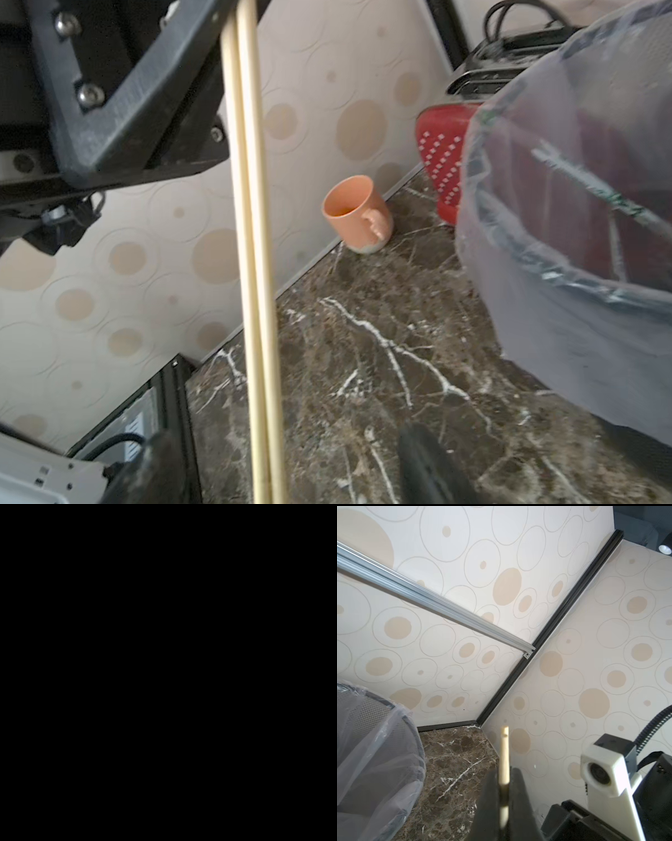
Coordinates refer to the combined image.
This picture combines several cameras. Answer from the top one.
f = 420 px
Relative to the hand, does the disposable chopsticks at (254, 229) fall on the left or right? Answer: Easy: left.
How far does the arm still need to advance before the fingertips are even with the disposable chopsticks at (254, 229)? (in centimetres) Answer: The disposable chopsticks at (254, 229) is 3.8 cm ahead.
